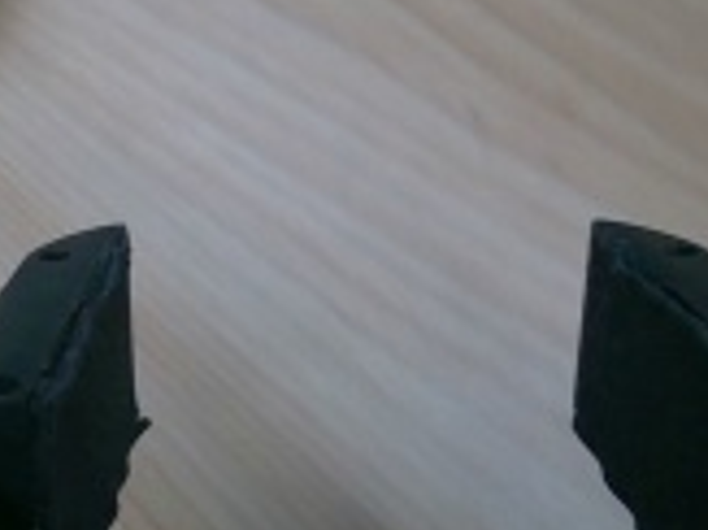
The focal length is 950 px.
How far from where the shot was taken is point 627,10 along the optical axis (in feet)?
0.58

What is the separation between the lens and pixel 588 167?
160 millimetres

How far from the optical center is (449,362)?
14.1cm

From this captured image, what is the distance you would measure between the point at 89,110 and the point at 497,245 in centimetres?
7.0

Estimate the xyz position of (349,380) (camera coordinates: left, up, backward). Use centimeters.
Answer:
(0.1, -1.7, -13.8)

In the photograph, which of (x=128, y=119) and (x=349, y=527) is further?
(x=128, y=119)

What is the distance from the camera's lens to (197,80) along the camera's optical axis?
159 millimetres

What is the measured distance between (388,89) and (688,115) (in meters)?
0.05

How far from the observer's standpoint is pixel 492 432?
137mm

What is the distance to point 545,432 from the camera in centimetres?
13.8

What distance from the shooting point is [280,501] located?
0.13 metres

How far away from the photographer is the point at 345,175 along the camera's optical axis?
0.15 m

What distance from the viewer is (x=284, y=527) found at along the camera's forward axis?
0.416 ft

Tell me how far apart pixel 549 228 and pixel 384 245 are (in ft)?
0.09

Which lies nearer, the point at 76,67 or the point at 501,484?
the point at 501,484

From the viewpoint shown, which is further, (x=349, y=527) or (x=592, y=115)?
(x=592, y=115)

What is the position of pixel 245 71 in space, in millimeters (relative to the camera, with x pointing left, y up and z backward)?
(19, 33, -161)

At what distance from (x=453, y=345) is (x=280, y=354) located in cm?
2.6

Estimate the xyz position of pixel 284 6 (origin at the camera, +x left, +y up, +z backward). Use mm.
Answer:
(13, 47, -169)

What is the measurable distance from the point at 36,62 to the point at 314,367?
72mm
